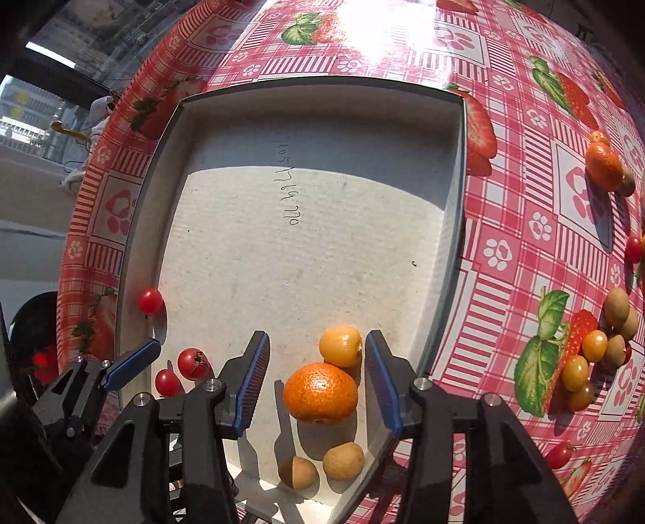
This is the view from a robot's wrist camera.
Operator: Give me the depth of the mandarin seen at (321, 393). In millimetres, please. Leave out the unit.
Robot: 103
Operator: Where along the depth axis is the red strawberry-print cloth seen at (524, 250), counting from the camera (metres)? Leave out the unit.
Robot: 0.11
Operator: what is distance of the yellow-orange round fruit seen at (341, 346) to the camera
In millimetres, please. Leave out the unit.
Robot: 121
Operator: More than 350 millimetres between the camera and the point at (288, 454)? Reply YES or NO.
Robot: NO
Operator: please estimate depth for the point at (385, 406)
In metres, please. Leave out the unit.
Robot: 0.08
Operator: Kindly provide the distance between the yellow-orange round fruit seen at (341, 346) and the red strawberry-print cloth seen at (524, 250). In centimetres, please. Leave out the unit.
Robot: 12
